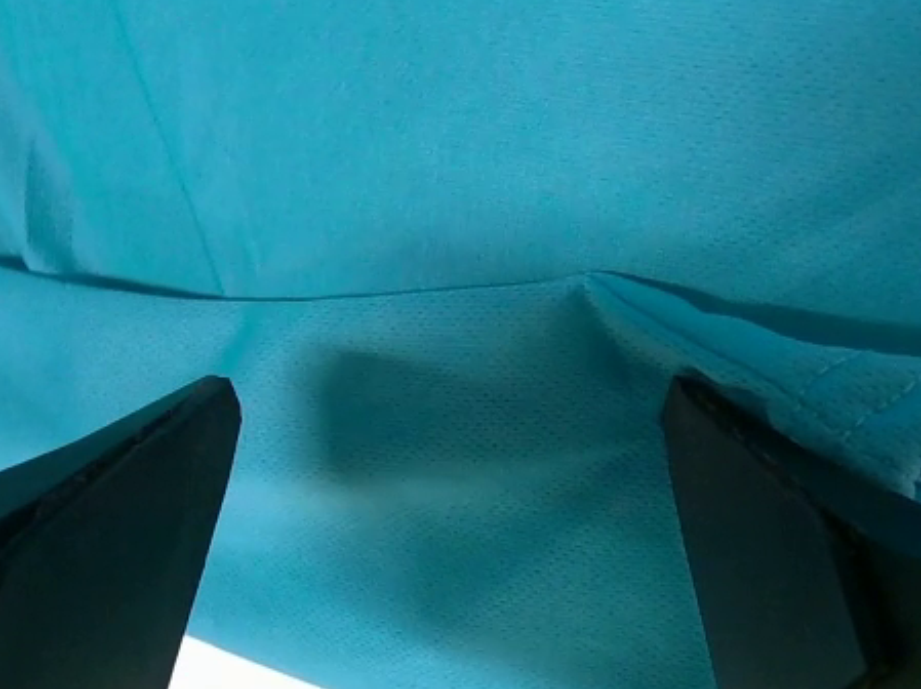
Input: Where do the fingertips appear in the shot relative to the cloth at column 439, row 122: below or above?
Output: below
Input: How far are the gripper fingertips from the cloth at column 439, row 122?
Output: 5.5 centimetres
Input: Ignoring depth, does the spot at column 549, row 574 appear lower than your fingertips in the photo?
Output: yes
